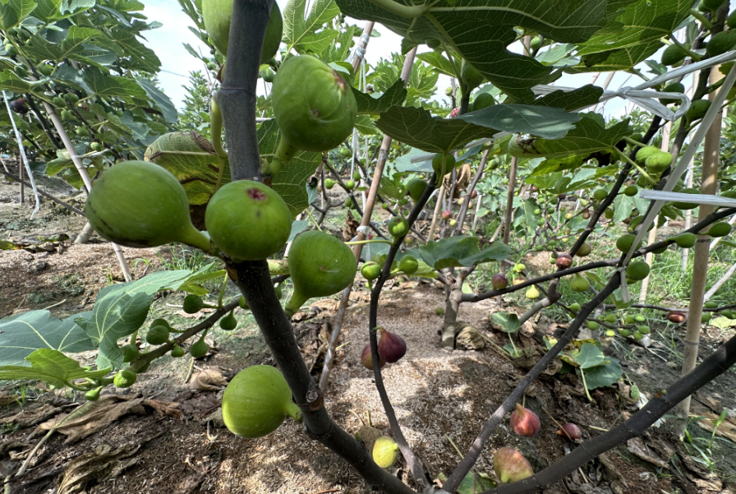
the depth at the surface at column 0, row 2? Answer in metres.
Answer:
0.664 m
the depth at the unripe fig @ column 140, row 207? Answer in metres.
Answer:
0.186 m
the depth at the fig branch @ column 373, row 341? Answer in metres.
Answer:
0.489 m
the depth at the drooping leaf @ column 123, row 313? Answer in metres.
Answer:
0.321 m
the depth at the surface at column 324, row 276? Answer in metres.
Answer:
0.254 m
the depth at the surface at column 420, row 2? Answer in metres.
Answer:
0.254 m
